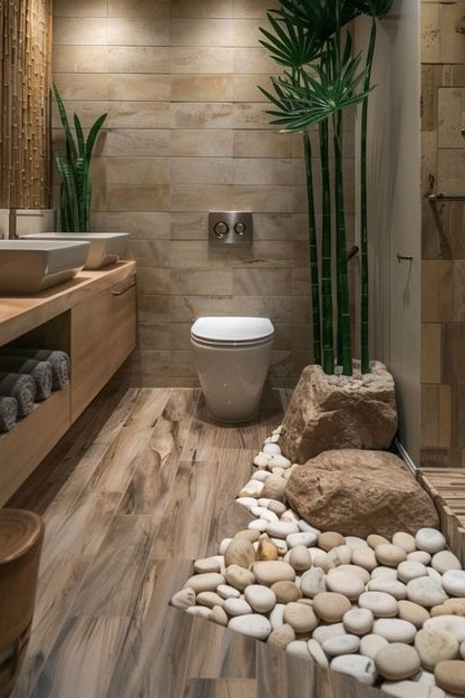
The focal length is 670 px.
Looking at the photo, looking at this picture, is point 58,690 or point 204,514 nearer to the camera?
point 58,690

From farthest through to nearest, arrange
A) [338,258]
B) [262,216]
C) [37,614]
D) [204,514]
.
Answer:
[262,216]
[338,258]
[204,514]
[37,614]

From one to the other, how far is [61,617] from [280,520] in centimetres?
85

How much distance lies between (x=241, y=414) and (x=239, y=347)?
414mm

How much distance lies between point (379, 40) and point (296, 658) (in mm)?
2650

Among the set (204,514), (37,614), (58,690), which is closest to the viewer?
(58,690)

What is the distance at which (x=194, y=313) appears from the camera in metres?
4.06

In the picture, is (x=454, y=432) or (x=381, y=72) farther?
(x=381, y=72)

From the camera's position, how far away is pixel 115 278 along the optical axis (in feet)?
11.1

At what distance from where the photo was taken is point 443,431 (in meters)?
2.47

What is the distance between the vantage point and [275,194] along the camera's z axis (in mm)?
3940

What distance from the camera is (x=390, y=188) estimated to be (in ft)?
9.36

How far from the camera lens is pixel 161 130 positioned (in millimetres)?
3923

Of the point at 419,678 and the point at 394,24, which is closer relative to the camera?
the point at 419,678

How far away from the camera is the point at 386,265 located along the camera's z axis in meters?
2.99

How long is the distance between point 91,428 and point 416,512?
5.90ft

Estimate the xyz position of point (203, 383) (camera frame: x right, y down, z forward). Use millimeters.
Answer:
(-148, 175, 3421)

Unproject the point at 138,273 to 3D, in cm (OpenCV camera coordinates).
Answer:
(-57, -46, 405)

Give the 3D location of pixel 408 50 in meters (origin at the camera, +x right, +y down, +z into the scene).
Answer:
(0.68, -1.14, 2.50)

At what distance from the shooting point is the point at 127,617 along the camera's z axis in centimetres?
174

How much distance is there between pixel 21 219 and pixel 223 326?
1.19m

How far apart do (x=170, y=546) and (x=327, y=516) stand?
1.74 feet

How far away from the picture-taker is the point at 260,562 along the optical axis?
6.58ft
